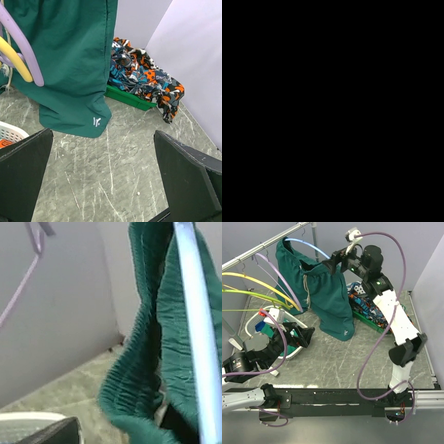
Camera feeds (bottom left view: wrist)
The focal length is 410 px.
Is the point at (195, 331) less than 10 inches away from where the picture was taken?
yes
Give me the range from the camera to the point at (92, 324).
34.9 inches
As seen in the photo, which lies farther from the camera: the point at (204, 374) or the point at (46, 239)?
the point at (46, 239)
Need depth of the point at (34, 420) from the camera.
26.5 inches
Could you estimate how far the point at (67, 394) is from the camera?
32.2 inches
